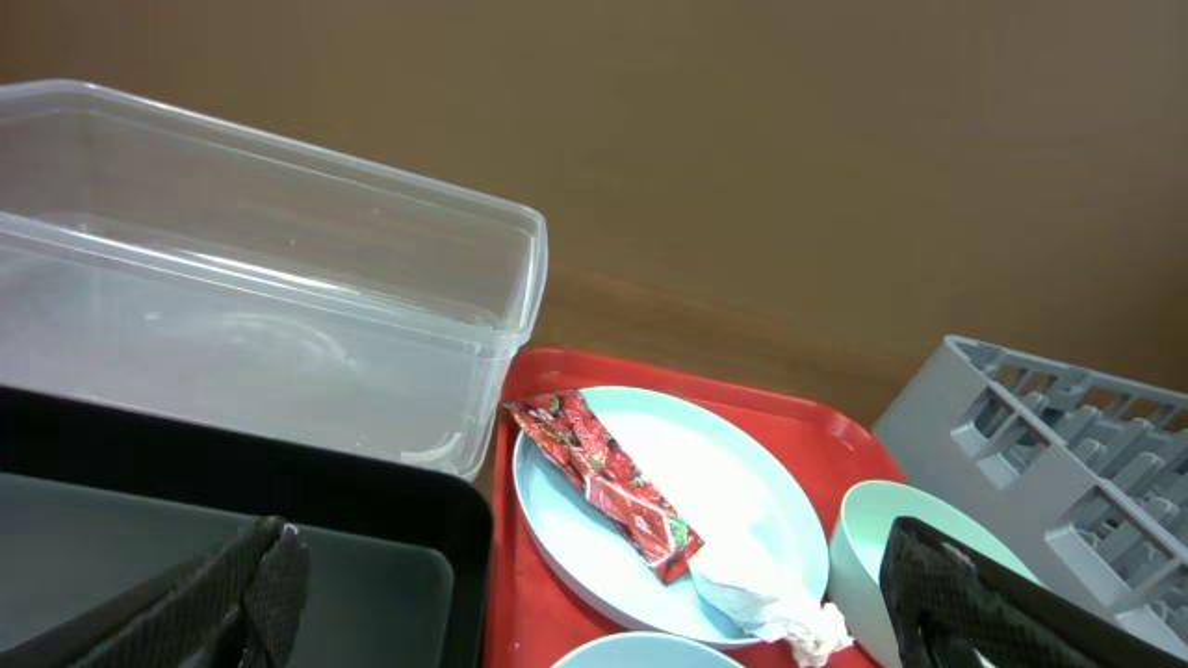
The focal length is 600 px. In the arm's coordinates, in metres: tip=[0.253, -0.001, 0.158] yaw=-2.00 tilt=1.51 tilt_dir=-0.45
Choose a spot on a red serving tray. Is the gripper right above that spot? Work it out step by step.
Red serving tray: pixel (542, 622)
Where the gripper would land: below the picture
Offset right in the picture ≈ 0.029 m
Offset up in the picture ≈ 0.107 m
Picture right, in the arm's axes = (cos(yaw), sin(yaw)) = (cos(-2.00), sin(-2.00)) = (-0.416, -0.909)
Picture up, in the arm's axes = (-sin(yaw), cos(yaw)) = (0.909, -0.416)
Move = offset right × picture right + offset up × picture up = 0.029 × (-0.416, -0.909) + 0.107 × (0.909, -0.416) = (0.085, -0.071) m
Goal = tip + move = (0.253, -0.001) + (0.085, -0.071) = (0.338, -0.072) m
Length of the move = √(0.085² + (-0.071)²) = 0.111 m
Lined up (within 0.02 m)? 0.111 ≥ 0.02, so no
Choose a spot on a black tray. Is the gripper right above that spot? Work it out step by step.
Black tray: pixel (394, 520)
Where the gripper would land: below the picture
Offset right in the picture ≈ -0.048 m
Offset up in the picture ≈ 0.139 m
Picture right, in the arm's axes = (cos(yaw), sin(yaw)) = (cos(-2.00), sin(-2.00)) = (-0.416, -0.909)
Picture up, in the arm's axes = (-sin(yaw), cos(yaw)) = (0.909, -0.416)
Move = offset right × picture right + offset up × picture up = -0.048 × (-0.416, -0.909) + 0.139 × (0.909, -0.416) = (0.146, -0.014) m
Goal = tip + move = (0.253, -0.001) + (0.146, -0.014) = (0.399, -0.015) m
Length of the move = √(0.146² + (-0.014)²) = 0.147 m
Lined up (within 0.02 m)? 0.147 ≥ 0.02, so no
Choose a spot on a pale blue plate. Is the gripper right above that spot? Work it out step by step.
Pale blue plate: pixel (719, 475)
Where the gripper would land: below the picture
Offset right in the picture ≈ 0.138 m
Offset up in the picture ≈ 0.232 m
Picture right, in the arm's axes = (cos(yaw), sin(yaw)) = (cos(-2.00), sin(-2.00)) = (-0.416, -0.909)
Picture up, in the arm's axes = (-sin(yaw), cos(yaw)) = (0.909, -0.416)
Move = offset right × picture right + offset up × picture up = 0.138 × (-0.416, -0.909) + 0.232 × (0.909, -0.416) = (0.153, -0.222) m
Goal = tip + move = (0.253, -0.001) + (0.153, -0.222) = (0.406, -0.223) m
Length of the move = √(0.153² + (-0.222)²) = 0.270 m
Lined up (within 0.02 m)? 0.270 ≥ 0.02, so no
